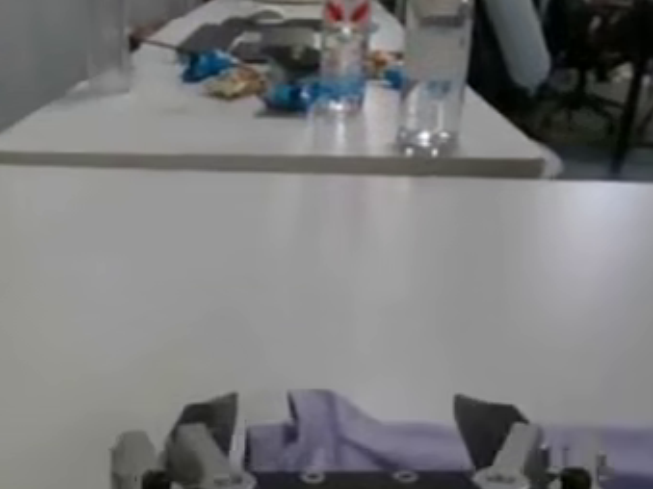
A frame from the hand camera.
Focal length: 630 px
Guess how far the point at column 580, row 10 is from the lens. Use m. about 3.334 metres
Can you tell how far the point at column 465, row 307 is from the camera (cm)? about 40.0 centimetres
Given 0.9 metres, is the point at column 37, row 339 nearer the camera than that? yes
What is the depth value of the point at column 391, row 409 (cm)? about 31.1 centimetres
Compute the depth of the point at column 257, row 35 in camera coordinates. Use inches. about 50.8 inches
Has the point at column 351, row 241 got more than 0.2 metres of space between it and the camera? yes
